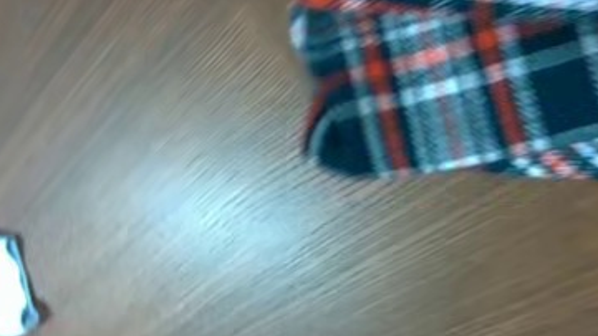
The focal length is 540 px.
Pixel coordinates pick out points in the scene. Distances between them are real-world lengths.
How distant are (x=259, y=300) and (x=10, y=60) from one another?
197 mm

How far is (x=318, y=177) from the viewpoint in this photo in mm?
237

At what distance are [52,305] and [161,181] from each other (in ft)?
0.454

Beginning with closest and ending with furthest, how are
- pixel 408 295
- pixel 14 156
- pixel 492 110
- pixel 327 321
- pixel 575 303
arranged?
pixel 492 110
pixel 575 303
pixel 408 295
pixel 327 321
pixel 14 156

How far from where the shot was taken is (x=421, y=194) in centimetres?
21.6

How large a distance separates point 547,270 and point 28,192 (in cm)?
29.4

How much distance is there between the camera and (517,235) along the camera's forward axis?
200 mm

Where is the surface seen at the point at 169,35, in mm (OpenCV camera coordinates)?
(-60, -62, 258)

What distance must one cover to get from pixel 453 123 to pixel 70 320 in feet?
0.926

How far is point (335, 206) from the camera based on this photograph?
0.236 metres

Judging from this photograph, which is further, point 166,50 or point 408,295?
point 166,50

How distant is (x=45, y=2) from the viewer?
0.293 m

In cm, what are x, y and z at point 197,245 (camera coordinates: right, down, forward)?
(-5.1, 4.0, 28.0)

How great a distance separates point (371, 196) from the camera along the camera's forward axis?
22.6 centimetres

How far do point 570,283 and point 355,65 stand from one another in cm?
11.5

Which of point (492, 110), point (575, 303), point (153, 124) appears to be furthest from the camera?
point (153, 124)

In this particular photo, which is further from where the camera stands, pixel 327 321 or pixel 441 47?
pixel 327 321

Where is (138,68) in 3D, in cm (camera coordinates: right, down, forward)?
(-7.9, -4.9, 27.2)

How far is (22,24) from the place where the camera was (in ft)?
0.999

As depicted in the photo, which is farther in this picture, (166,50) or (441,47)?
(166,50)

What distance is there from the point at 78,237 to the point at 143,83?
110mm

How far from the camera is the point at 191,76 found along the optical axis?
25.8cm

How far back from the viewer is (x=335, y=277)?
0.244 m
